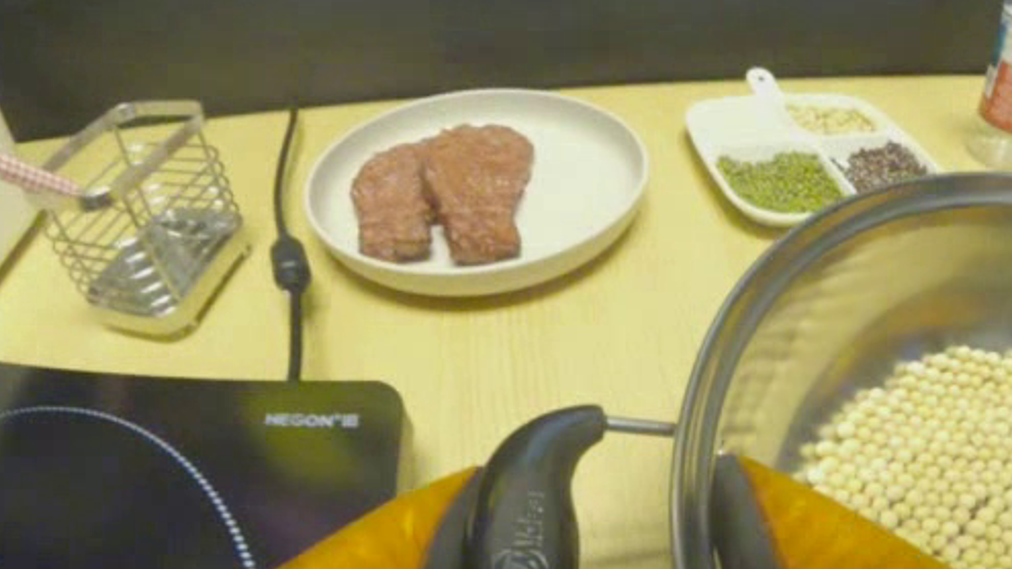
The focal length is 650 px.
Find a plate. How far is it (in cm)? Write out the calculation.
Position in the image: (587, 174)
Edges: (305, 192), (642, 192)
Size in the image = 642 − 305 = 337 px
True size ≈ 22.1 cm
Distance from the camera = focal length × true size / size in the image = 650 × 22.1 / 337 = 42.6 cm
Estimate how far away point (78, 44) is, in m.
0.465
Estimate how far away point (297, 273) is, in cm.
31.5
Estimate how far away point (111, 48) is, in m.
0.478
